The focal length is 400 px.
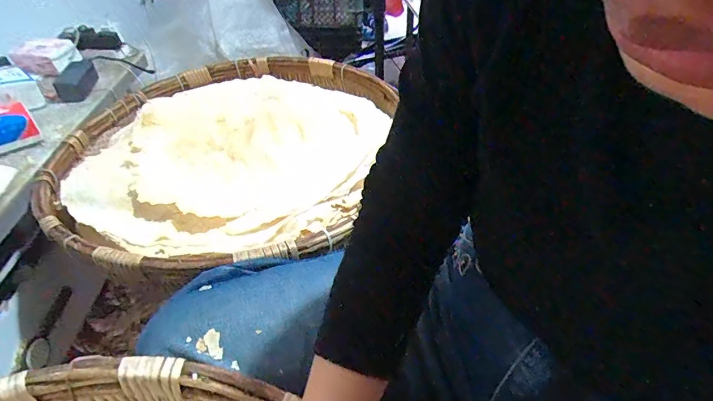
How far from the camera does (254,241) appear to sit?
1.961 ft

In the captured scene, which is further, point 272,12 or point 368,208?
point 272,12

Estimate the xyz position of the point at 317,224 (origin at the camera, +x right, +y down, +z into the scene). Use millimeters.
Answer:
(-61, 38, 630)

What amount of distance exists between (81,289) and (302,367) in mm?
533

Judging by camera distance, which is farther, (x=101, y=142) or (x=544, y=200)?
(x=101, y=142)

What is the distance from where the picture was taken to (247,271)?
501 millimetres

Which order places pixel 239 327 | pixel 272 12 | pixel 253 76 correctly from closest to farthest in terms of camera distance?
pixel 239 327 → pixel 253 76 → pixel 272 12

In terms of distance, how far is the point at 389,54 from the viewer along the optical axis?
5.323 feet

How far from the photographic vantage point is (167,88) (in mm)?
958

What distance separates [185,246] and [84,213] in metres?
0.17

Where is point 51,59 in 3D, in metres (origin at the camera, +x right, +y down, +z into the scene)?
(-0.723, -0.333, 0.955)

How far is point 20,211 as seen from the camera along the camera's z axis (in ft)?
2.06

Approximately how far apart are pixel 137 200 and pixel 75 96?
1.693 feet

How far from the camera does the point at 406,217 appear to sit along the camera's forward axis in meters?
0.37

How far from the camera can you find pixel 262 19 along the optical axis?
1.56 metres

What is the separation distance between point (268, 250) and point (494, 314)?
0.30 meters

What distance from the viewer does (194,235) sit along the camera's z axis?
1.963 ft

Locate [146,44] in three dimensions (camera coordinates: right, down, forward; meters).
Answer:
(-0.700, -0.519, 1.343)

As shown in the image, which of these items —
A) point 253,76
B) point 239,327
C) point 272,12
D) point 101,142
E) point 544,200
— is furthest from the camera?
point 272,12

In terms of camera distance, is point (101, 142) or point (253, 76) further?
point (253, 76)

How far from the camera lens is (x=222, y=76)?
3.314 ft

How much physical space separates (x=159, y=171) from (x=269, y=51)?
45.47 inches

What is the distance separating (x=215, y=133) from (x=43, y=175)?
30.2 cm
